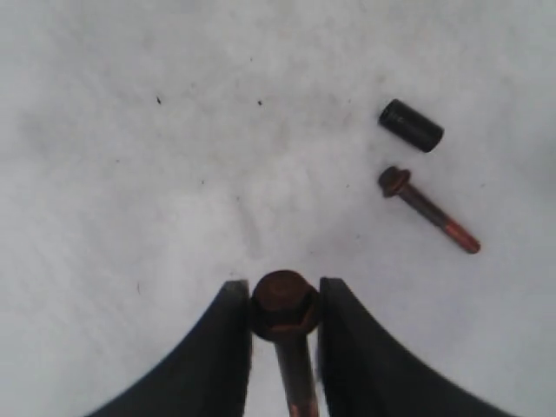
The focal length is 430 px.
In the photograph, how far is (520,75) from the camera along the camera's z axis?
233 mm

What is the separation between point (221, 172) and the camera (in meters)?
0.214

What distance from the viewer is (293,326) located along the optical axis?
0.106 meters

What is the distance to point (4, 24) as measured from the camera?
19.8 centimetres

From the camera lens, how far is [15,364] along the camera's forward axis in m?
0.206

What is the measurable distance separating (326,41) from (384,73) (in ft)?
0.113

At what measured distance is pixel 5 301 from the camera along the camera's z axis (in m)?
0.203

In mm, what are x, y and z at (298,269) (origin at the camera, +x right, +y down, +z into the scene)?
(10, 41, 222)

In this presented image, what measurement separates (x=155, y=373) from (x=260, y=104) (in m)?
0.161

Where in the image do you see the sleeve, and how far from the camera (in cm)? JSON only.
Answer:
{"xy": [410, 126], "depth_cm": 21.2}

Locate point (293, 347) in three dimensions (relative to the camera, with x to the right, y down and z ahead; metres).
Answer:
(0.004, 0.042, 0.114)

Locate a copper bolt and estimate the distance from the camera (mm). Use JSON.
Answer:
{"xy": [287, 326], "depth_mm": 106}

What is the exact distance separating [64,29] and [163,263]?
0.119m

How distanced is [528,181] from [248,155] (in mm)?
154

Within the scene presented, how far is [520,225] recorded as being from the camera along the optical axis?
0.780 ft

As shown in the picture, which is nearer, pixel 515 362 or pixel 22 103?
pixel 22 103

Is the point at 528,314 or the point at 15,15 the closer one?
the point at 15,15

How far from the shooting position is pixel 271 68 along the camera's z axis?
21.5cm
